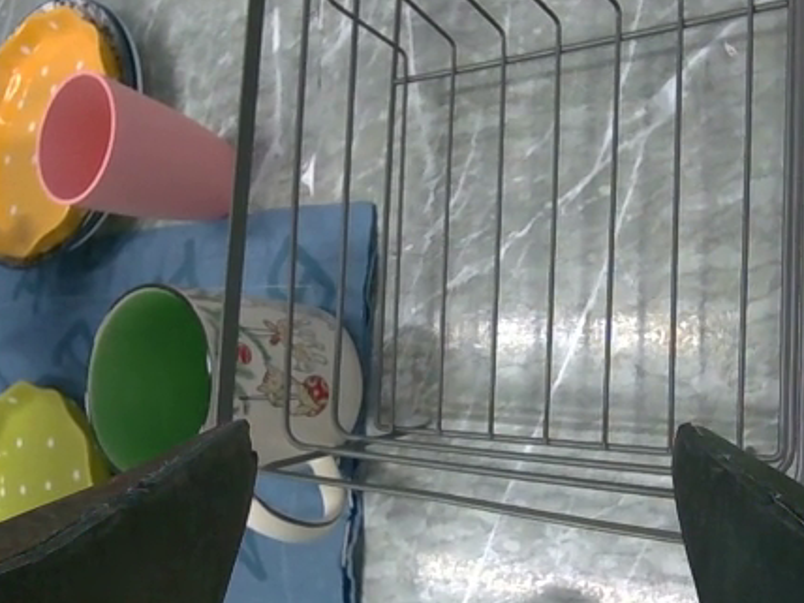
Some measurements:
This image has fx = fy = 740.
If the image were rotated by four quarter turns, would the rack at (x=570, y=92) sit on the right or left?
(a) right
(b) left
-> a
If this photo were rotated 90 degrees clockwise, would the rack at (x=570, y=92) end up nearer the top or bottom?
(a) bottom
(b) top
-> a
